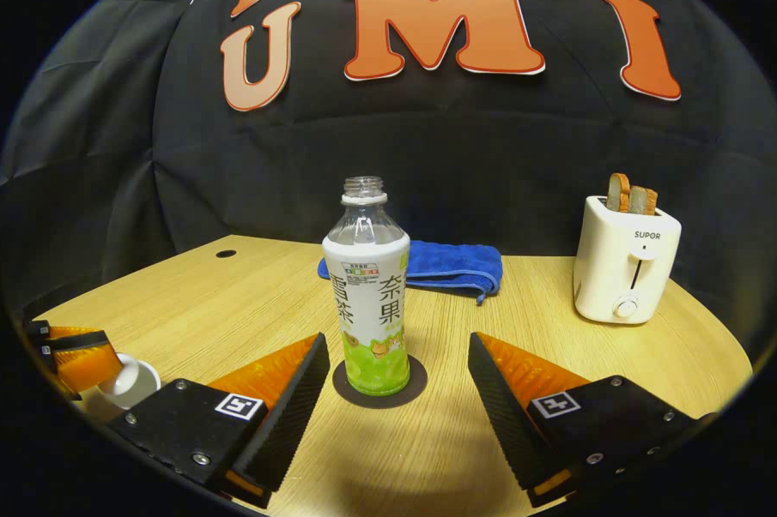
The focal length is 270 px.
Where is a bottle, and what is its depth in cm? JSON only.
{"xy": [367, 291], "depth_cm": 16.0}
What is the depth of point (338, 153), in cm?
51.7
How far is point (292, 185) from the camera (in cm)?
58.1
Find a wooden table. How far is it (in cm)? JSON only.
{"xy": [230, 300], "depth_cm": 36.4}
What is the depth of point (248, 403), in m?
0.065
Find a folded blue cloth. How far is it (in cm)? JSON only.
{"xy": [446, 266], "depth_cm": 39.7}
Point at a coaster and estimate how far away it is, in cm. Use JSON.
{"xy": [415, 386], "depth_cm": 21.0}
